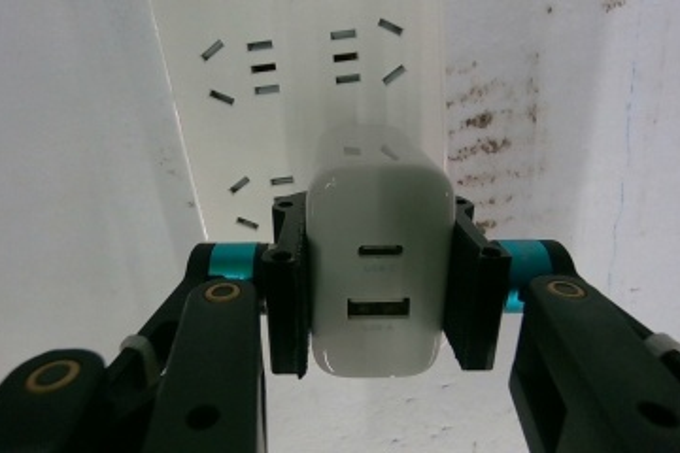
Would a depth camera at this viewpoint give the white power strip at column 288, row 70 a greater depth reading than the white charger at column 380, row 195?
yes

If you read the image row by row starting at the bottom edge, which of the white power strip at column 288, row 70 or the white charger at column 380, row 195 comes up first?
the white charger

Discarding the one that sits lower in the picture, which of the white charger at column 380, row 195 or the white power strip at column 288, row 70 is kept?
the white power strip

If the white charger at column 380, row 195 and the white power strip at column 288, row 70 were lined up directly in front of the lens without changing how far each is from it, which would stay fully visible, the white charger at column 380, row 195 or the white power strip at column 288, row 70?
the white charger

